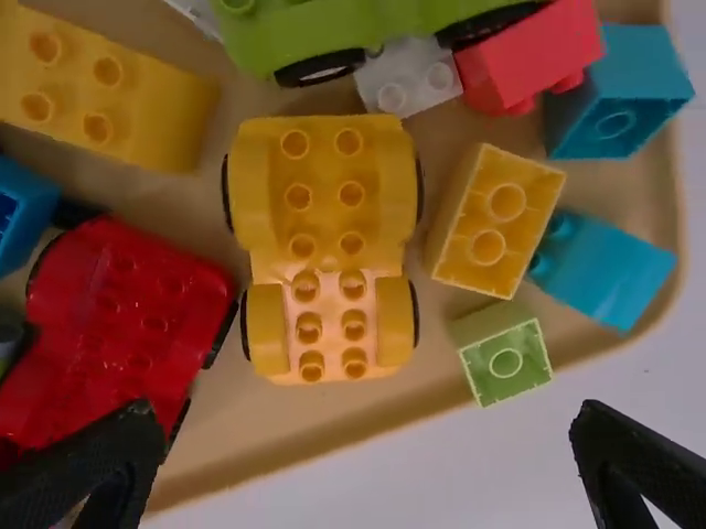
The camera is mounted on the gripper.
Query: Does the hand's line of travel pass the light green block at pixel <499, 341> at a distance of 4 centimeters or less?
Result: no
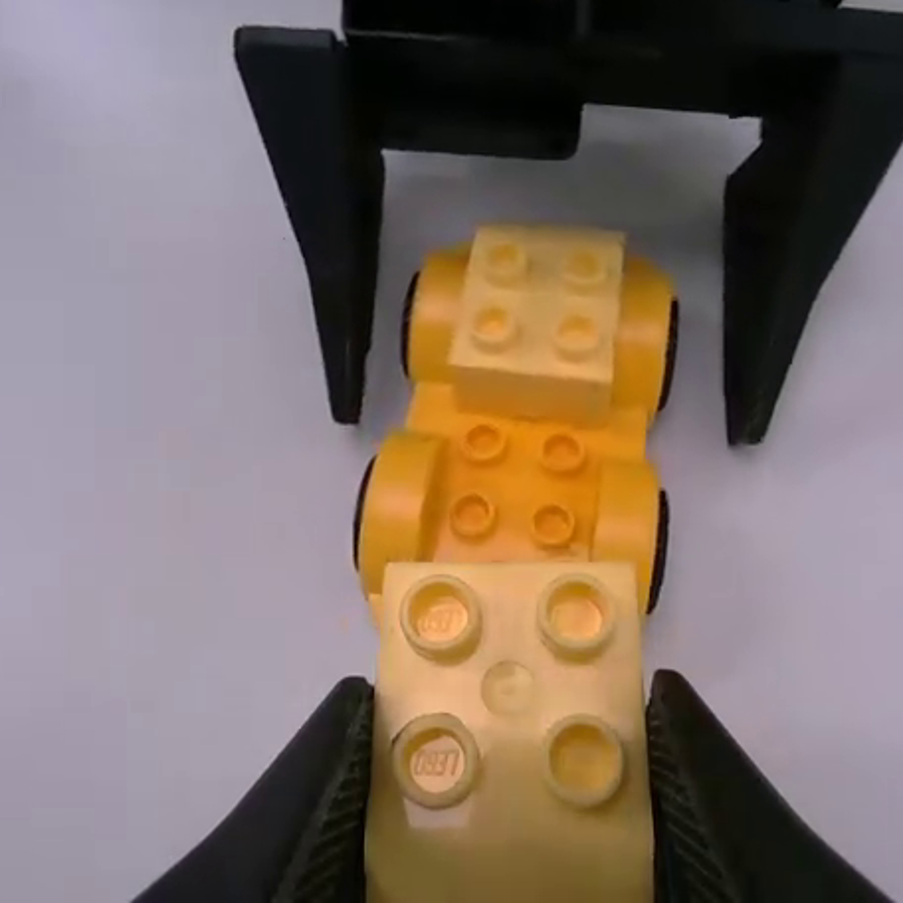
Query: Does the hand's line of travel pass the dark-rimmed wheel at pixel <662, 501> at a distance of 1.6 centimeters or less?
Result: no
